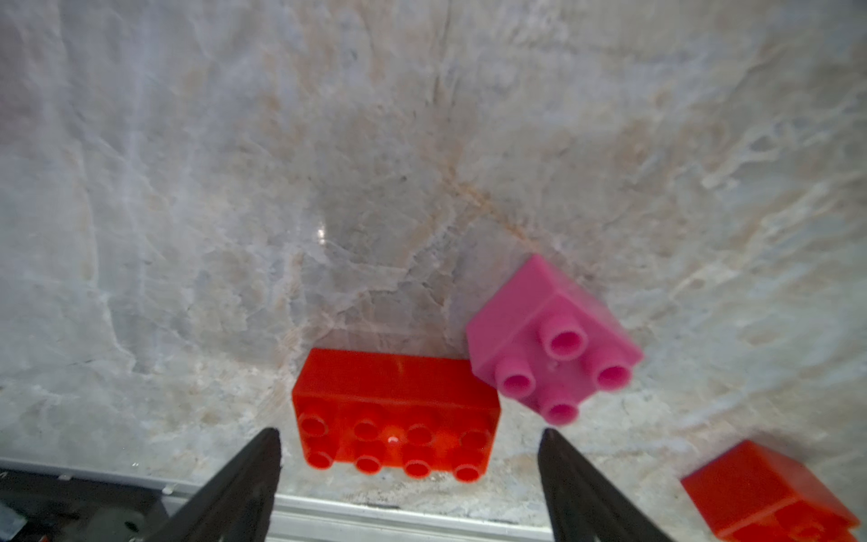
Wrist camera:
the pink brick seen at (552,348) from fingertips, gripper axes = 34 mm right, 38 mm up, 3 mm back.
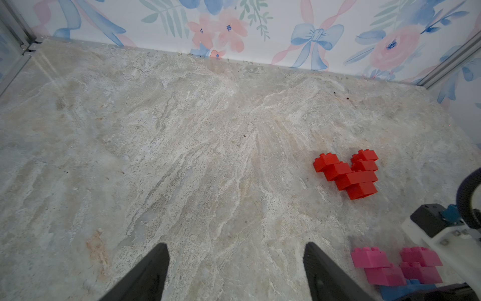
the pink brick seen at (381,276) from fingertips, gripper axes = 201 mm right, 159 mm down, 73 mm forward.
